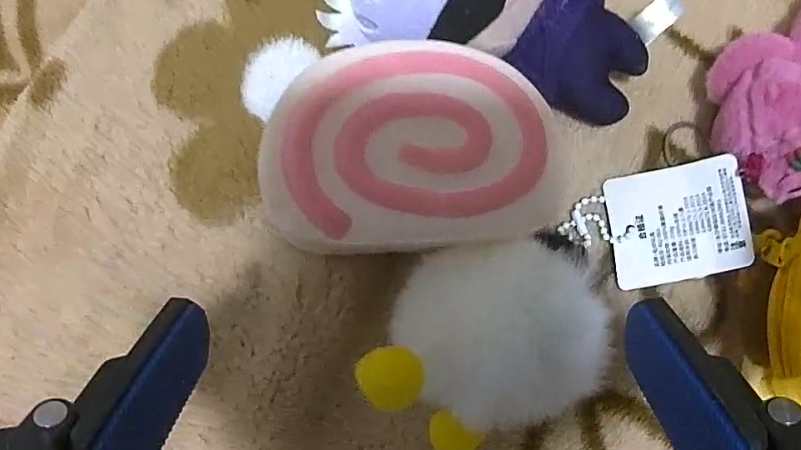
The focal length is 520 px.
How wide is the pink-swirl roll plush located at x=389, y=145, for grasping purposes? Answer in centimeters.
5.1 cm wide.
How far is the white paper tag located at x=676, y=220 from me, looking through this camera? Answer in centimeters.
About 16.3 cm from the camera.
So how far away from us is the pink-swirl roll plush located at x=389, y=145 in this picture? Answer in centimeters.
Around 12.2 cm.
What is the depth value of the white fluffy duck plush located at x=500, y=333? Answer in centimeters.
The white fluffy duck plush located at x=500, y=333 sits about 12.1 cm away.
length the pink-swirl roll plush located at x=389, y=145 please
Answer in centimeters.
That's around 7.6 cm.
